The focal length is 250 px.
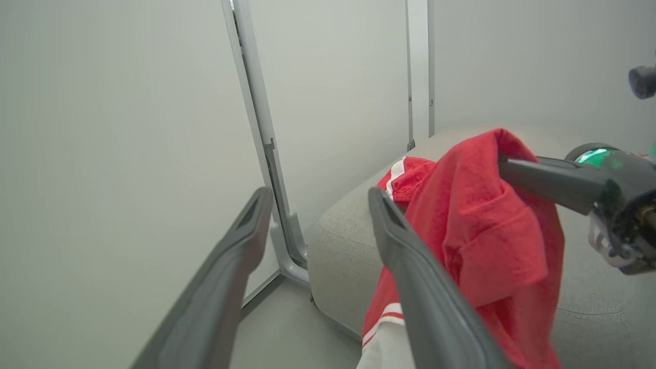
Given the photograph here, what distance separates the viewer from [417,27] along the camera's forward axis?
127.0 cm

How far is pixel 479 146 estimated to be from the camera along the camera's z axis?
0.15 m

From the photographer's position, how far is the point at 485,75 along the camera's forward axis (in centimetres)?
114.4

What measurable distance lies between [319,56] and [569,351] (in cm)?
92.3

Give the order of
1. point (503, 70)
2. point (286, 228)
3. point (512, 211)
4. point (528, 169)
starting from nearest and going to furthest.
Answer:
point (512, 211) < point (528, 169) < point (286, 228) < point (503, 70)

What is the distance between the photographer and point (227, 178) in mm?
660

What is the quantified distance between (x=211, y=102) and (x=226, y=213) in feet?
0.94

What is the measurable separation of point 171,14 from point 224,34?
4.75 inches

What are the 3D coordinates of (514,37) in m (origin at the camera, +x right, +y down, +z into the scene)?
(0.774, -0.577, 1.015)

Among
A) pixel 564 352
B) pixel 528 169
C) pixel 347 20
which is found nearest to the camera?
pixel 528 169

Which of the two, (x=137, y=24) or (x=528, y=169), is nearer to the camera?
(x=528, y=169)

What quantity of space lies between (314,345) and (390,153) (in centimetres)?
102.3

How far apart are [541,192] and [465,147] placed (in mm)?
55

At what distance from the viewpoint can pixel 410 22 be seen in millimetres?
1283

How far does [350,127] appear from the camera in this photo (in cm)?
108.0

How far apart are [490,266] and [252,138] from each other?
671mm

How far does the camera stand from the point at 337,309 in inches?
22.23

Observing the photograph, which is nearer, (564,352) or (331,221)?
(564,352)

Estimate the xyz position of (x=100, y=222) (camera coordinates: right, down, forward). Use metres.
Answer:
(-0.431, 0.087, 0.459)

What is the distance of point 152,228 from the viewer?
0.53 m

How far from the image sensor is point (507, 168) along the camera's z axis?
0.16m

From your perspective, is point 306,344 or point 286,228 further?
point 286,228

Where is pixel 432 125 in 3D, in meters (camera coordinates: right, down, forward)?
(0.582, -0.283, 1.393)
